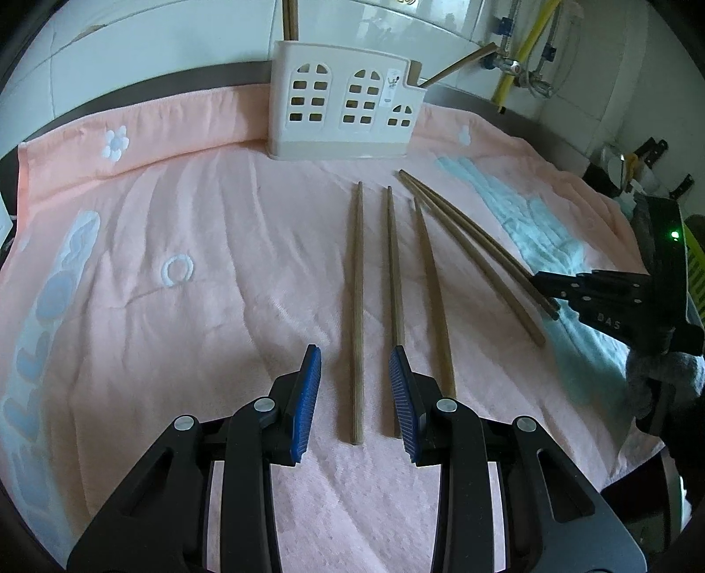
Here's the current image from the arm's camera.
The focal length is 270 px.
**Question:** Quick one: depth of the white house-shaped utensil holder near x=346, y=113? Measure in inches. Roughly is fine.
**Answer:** 10 in

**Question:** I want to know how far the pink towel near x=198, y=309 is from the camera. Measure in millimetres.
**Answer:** 146 mm

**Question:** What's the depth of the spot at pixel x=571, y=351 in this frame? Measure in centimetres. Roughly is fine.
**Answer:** 18 cm

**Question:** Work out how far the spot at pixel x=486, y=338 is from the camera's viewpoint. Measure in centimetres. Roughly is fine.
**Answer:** 17 cm

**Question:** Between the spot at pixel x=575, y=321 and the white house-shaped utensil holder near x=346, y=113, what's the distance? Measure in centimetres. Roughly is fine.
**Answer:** 33 cm

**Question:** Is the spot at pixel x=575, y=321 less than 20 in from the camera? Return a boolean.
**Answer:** true

